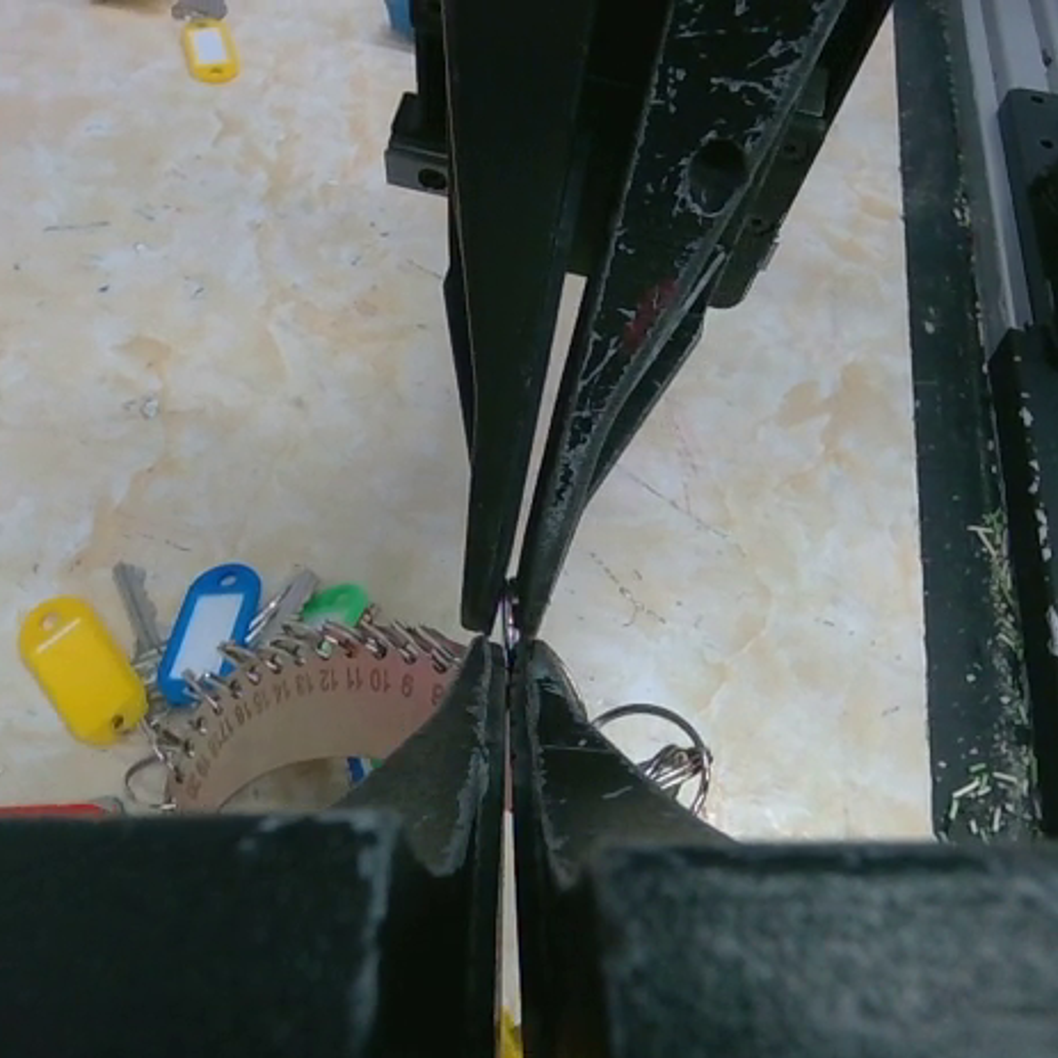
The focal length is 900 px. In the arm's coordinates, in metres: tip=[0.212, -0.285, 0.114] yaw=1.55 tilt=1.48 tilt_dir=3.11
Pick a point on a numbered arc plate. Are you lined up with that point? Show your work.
Numbered arc plate: at (300, 700)
Where the gripper would land, going straight down: (505, 846)
Offset right in the image ≈ -0.047 m
Offset up in the image ≈ 0.018 m
Image right, in the arm's axes = (cos(yaw), sin(yaw)) = (cos(1.55), sin(1.55)) = (0.021, 1.000)
Image up, in the arm's axes = (-sin(yaw), cos(yaw)) = (-1.000, 0.021)
Move = offset right * image right + offset up * image up = -0.047 * (0.021, 1.000) + 0.018 * (-1.000, 0.021) = (-0.019, -0.047) m
Target = tip + move = (0.212, -0.285) + (-0.019, -0.047) = (0.193, -0.332) m
Distance to move = sqrt((-0.019)^2 + (-0.047)^2) = 0.051 m
Lined up (within 0.02 m)? 0.051 >= 0.02, so no
